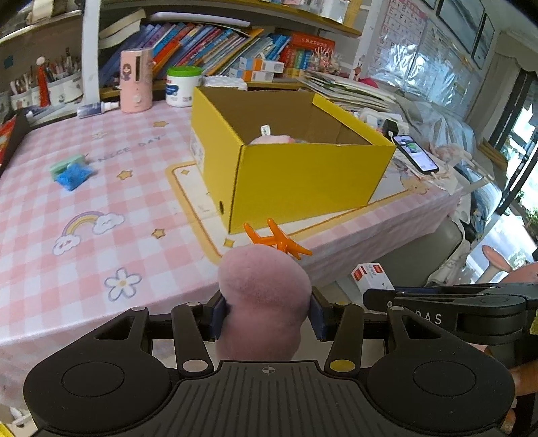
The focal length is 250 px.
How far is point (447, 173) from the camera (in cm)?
62.2
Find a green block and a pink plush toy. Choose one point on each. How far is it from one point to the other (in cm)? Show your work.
Green block: pixel (59, 167), depth ~ 29.2 cm
Pink plush toy: pixel (264, 302), depth ~ 11.7 cm
Difference across the image ~ 36.8 cm
Depth difference = 29.2 - 11.7 = 17.5 cm
Distance = sqrt(difference across the image**2 + depth difference**2) = sqrt(36.8**2 + 17.5**2) = 40.7 cm
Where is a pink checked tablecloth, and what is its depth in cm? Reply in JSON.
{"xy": [84, 215], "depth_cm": 26.8}
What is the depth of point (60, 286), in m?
0.195
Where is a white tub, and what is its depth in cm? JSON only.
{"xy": [183, 86], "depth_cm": 52.4}
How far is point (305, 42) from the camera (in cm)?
76.0
